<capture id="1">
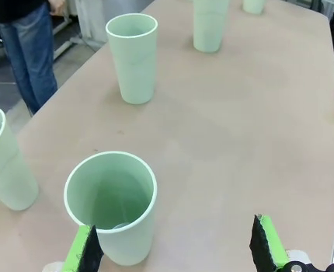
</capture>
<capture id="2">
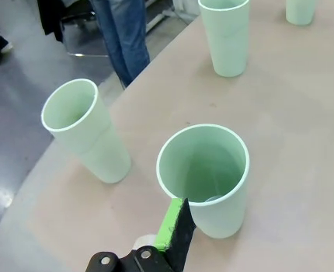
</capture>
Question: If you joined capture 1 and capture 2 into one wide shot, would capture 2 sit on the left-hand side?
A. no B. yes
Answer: B

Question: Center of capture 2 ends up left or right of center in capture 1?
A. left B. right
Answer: A

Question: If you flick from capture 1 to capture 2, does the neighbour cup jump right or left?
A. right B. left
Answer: A

